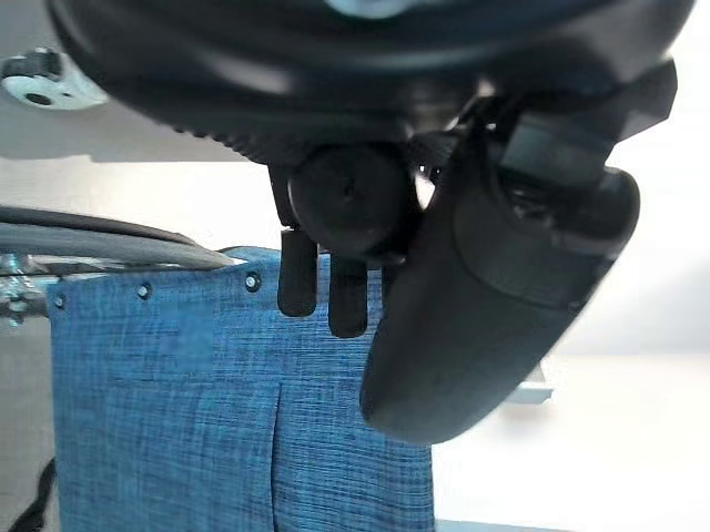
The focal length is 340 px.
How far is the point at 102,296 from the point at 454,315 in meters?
0.371

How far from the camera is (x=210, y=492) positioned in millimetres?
240

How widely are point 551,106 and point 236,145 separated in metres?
0.051

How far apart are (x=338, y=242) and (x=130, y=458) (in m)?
0.307

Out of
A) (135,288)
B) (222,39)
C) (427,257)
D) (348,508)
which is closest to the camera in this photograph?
(222,39)

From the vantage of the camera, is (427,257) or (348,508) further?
(348,508)

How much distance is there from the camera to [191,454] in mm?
251

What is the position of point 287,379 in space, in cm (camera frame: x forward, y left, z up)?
(24.2, 6.0, -7.3)

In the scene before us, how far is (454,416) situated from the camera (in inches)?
2.94

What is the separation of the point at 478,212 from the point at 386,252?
3.3cm

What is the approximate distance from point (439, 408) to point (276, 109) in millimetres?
65

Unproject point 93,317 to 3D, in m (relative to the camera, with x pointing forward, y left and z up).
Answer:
(0.316, 0.261, -0.037)

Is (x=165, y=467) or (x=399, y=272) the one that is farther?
(x=165, y=467)

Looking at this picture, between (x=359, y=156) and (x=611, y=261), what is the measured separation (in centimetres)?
4.9

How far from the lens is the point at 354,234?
77mm

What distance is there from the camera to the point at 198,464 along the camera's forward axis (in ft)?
0.811

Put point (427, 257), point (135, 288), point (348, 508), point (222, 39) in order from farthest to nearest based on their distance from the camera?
1. point (135, 288)
2. point (348, 508)
3. point (427, 257)
4. point (222, 39)

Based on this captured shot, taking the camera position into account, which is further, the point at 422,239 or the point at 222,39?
the point at 422,239

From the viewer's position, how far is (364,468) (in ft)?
0.678

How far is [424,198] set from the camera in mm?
80

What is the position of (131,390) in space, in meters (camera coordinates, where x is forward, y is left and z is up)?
(0.283, 0.202, -0.094)

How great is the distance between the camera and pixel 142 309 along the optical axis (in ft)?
0.981

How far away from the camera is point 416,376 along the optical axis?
0.232 feet
